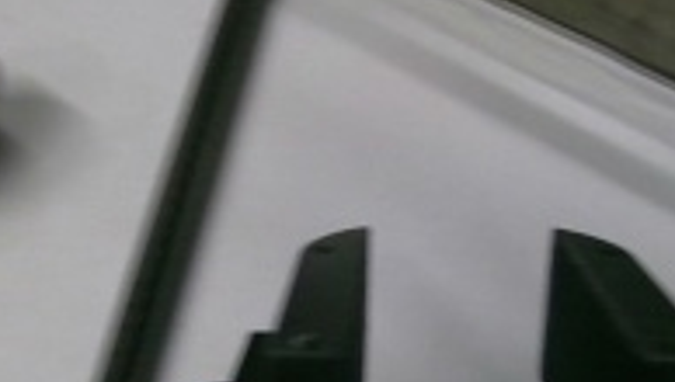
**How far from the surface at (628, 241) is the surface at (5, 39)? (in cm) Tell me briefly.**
approx 16.0 cm

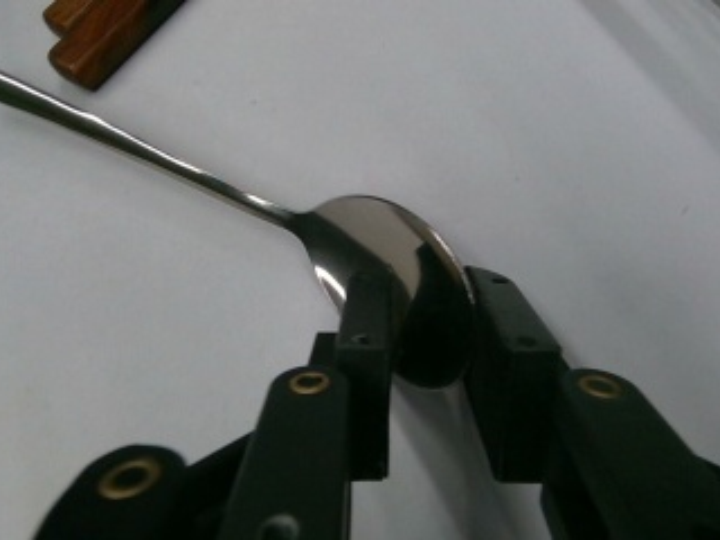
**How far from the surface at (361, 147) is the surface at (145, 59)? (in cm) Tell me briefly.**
approx 8.5 cm

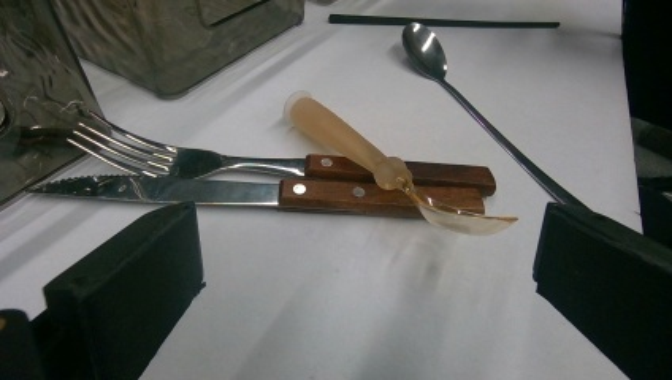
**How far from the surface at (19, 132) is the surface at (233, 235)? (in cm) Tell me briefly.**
approx 9.6 cm

